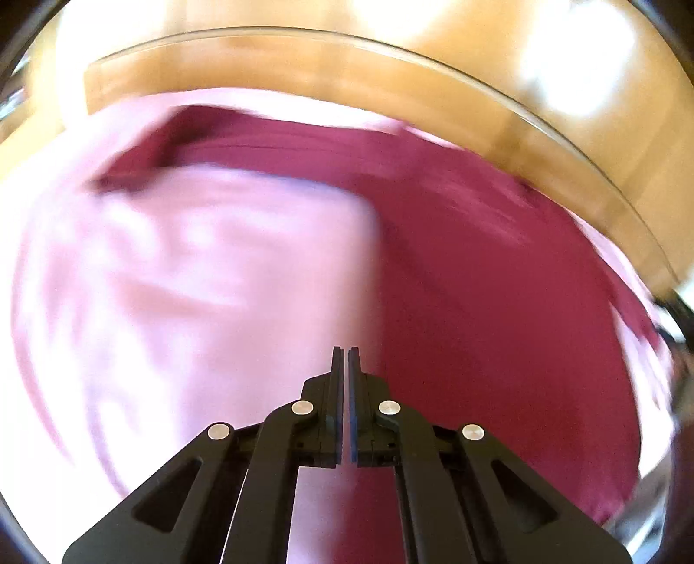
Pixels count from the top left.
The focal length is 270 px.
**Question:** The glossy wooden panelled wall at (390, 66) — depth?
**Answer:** 359 millimetres

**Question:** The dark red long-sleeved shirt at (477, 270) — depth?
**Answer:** 209 millimetres

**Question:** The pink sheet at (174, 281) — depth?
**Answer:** 158 millimetres

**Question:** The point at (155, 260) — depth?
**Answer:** 163 millimetres

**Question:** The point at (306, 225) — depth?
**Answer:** 213 millimetres

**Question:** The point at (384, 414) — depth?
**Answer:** 73 millimetres

